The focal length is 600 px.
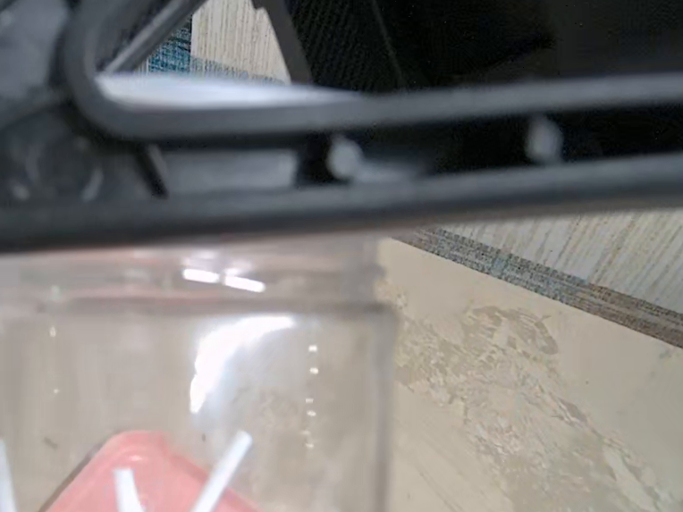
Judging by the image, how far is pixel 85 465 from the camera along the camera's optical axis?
58mm

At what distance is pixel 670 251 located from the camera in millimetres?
672

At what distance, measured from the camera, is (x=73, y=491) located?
2.25 inches

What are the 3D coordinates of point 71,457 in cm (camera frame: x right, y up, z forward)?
(-2.8, -2.0, 5.8)

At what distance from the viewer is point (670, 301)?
69.7cm

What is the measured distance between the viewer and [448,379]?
545mm

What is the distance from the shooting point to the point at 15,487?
5.7 cm

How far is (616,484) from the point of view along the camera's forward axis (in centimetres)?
50.1

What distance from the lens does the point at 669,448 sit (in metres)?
0.543

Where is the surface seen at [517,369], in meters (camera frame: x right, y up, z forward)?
(0.137, -0.092, 0.573)

